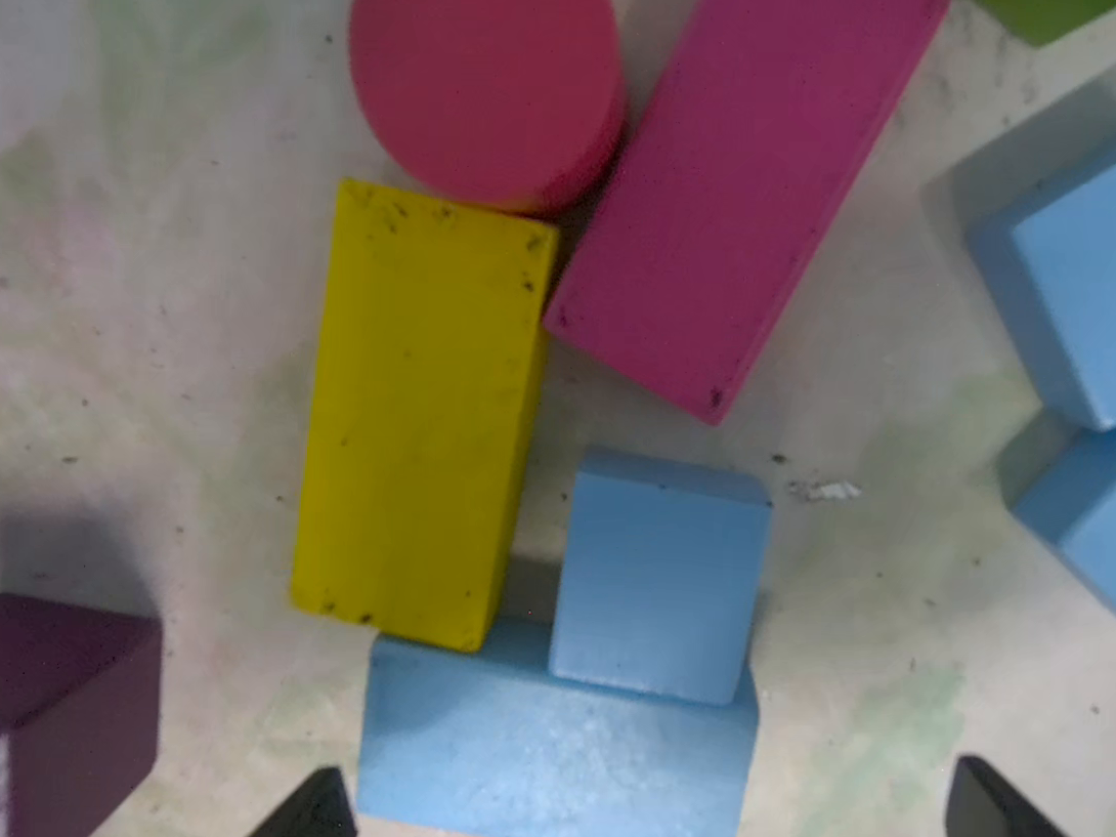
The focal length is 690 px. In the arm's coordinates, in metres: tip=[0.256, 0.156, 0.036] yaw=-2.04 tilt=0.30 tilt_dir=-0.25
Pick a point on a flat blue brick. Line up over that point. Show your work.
Flat blue brick: pixel (555, 748)
Where the gripper would land: (643, 745)
Gap right in the picture ≈ -0.013 m
Gap up in the picture ≈ -0.001 m
Picture right, in the arm's axes = (cos(yaw), sin(yaw)) = (cos(-2.04), sin(-2.04)) = (-0.452, -0.892)
Picture up, in the arm's axes = (-sin(yaw), cos(yaw)) = (0.892, -0.452)
Move = gap right · picture right + gap up · picture up = -0.013 · (-0.452, -0.892) + (-0.001) · (0.892, -0.452) = (0.005, 0.012) m
Target = tip + move = (0.256, 0.156) + (0.005, 0.012) = (0.261, 0.168) m
Length of the move = √(0.005² + 0.012²) = 0.013 m
Lined up to begin with (within 0.02 m)? 0.013 < 0.02, so yes
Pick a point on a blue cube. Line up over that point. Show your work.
Blue cube: pixel (658, 579)
Where the gripper would land: (643, 745)
Gap right in the picture ≈ 0.003 m
Gap up in the picture ≈ 0.024 m
Picture right, in the arm's axes = (cos(yaw), sin(yaw)) = (cos(-2.04), sin(-2.04)) = (-0.452, -0.892)
Picture up, in the arm's axes = (-sin(yaw), cos(yaw)) = (0.892, -0.452)
Move = gap right · picture right + gap up · picture up = 0.003 · (-0.452, -0.892) + 0.024 · (0.892, -0.452) = (0.020, -0.014) m
Target = tip + move = (0.256, 0.156) + (0.020, -0.014) = (0.276, 0.142) m
Length of the move = √(0.020² + (-0.014)²) = 0.024 m
Lined up to begin with (within 0.02 m)? 0.024 ≥ 0.02, so no
